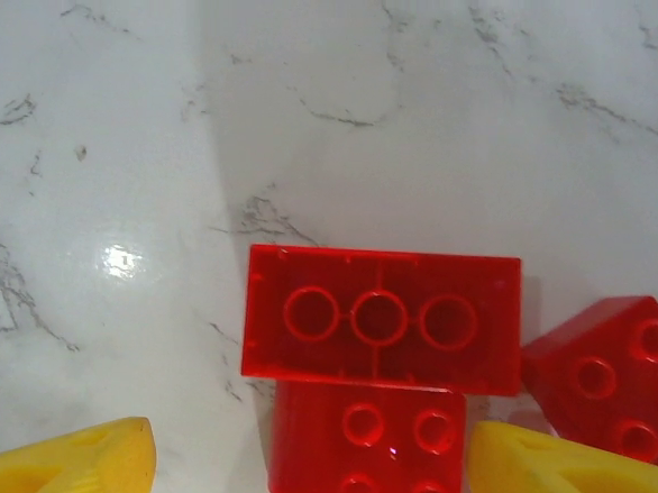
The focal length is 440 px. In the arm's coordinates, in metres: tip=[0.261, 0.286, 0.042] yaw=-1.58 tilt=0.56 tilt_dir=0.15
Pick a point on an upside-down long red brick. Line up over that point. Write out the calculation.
Upside-down long red brick: pixel (382, 320)
Going straight down, the gripper lands at: (316, 431)
Error right in the picture ≈ 0.016 m
Error up in the picture ≈ 0.026 m
Picture right, in the arm's axes = (cos(yaw), sin(yaw)) = (cos(-1.58), sin(-1.58)) = (-0.009, -1.000)
Picture up, in the arm's axes = (-sin(yaw), cos(yaw)) = (1.000, -0.009)
Move = error right × picture right + error up × picture up = 0.016 × (-0.009, -1.000) + 0.026 × (1.000, -0.009) = (0.026, -0.016) m
Target = tip + move = (0.261, 0.286) + (0.026, -0.016) = (0.287, 0.270) m
Distance to move = √(0.026² + (-0.016)²) = 0.031 m
Lined up already (within 0.02 m)? 0.031 ≥ 0.02, so no
